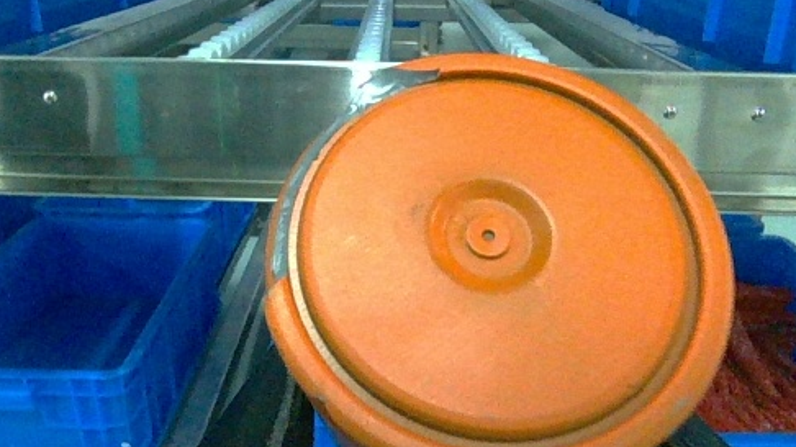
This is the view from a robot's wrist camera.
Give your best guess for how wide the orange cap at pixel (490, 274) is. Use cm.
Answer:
4.3 cm
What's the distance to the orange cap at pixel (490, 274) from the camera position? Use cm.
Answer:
6.5 cm from the camera.
